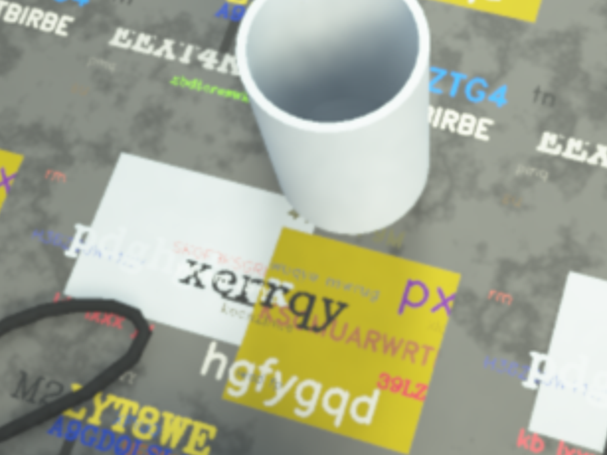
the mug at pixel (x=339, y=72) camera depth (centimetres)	41.6
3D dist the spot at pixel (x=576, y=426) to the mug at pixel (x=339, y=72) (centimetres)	17.5
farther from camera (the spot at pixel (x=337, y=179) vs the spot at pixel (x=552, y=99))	spot at pixel (x=552, y=99)
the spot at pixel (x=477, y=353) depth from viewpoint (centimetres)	39.2
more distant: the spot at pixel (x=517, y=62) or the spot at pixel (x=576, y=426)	spot at pixel (x=517, y=62)
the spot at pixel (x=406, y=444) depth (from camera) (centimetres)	38.3
